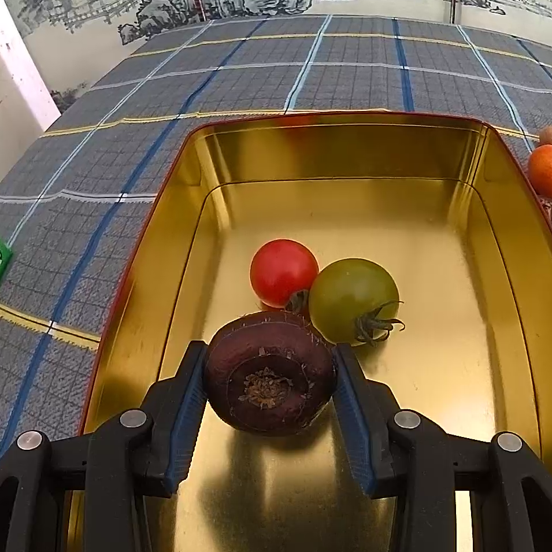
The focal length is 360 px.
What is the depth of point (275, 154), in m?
0.205
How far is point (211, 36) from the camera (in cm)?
46.8
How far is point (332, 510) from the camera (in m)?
0.113
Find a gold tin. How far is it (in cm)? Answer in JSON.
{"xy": [152, 237], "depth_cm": 15.3}
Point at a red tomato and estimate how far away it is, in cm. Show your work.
Position in the image: (283, 270)
Opposite edges: (252, 290), (310, 251)
Size in the image = √((310 - 252)² + (290 - 251)²) = 70 px
Physical size ≈ 3.1 cm
Depth = focal length × physical size / size in the image = 360 × 3.1 / 70 = 15.9 cm
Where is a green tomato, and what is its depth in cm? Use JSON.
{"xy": [354, 299], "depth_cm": 13.2}
